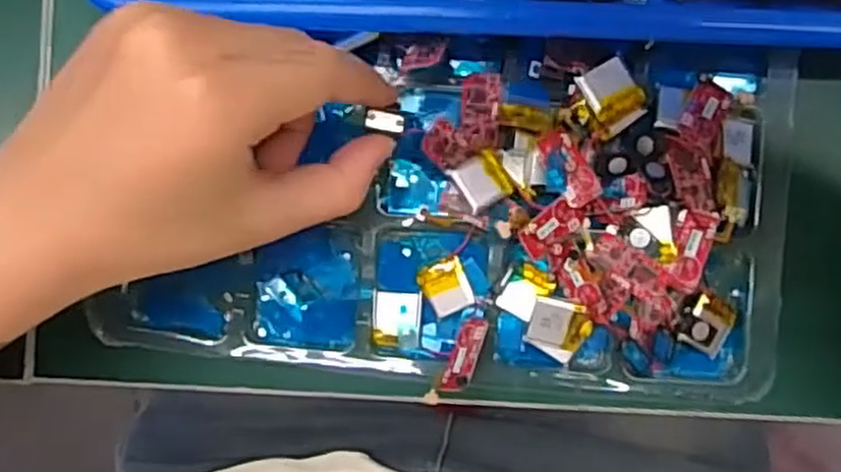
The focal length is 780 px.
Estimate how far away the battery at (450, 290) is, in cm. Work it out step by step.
Edge pixels: (434, 263), (456, 312)
Real size ≈ 2.1 cm
Apparent size = √((456 − 434)² + (312 − 263)²) = 54 px
Distance from the camera = focal length × real size / apparent size = 780 × 2.1 / 54 = 30.3 cm
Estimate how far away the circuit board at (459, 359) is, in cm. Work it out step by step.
Edge pixels: (481, 317), (450, 391)
Real size ≈ 3.0 cm
Apparent size = √((481 − 450)² + (391 − 317)²) = 80 px
Distance from the camera = focal length × real size / apparent size = 780 × 3.0 / 80 = 29.2 cm
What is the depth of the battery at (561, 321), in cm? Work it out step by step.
Edge pixels: (530, 317), (587, 335)
Real size ≈ 2.2 cm
Apparent size = √((587 − 530)² + (335 − 317)²) = 60 px
Distance from the camera = focal length × real size / apparent size = 780 × 2.2 / 60 = 28.6 cm
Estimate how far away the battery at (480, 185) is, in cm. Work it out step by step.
Edge pixels: (461, 193), (504, 168)
Real size ≈ 1.8 cm
Apparent size = √((504 − 461)² + (193 − 168)²) = 50 px
Distance from the camera = focal length × real size / apparent size = 780 × 1.8 / 50 = 28.1 cm
